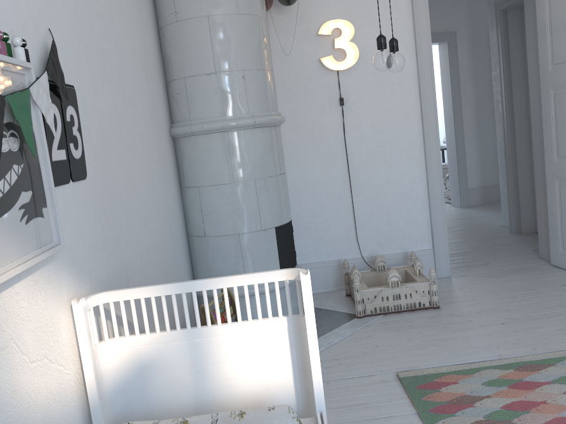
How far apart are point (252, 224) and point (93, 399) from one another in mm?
1962

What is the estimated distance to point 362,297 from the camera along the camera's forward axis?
3.54 meters

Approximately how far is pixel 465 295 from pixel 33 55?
3060 millimetres

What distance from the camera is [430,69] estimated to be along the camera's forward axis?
13.0 feet

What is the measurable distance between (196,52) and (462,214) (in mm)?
4310

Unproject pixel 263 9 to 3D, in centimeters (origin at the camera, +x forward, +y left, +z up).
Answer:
(351, 12, 127)

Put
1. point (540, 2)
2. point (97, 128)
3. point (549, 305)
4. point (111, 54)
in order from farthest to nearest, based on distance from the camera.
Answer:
point (540, 2) → point (549, 305) → point (111, 54) → point (97, 128)

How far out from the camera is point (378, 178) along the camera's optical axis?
4.12 metres

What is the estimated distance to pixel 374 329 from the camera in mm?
3332

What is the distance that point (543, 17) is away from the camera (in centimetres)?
386

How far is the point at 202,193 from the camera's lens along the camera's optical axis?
347 cm

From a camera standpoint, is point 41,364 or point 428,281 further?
point 428,281

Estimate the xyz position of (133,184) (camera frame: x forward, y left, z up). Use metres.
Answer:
(2.47, 0.66, 0.12)

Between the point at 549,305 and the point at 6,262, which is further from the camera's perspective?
the point at 549,305

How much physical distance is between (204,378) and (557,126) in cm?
323

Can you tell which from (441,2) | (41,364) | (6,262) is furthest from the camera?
(441,2)

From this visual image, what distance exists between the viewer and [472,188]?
710cm

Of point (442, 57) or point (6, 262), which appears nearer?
point (6, 262)

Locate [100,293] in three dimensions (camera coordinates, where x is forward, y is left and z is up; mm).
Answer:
(1664, 537, -240)

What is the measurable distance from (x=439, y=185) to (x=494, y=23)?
2197mm

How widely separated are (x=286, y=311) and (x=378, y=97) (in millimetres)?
1667

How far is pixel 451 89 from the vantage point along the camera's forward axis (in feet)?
22.5

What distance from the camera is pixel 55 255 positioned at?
60.5 inches
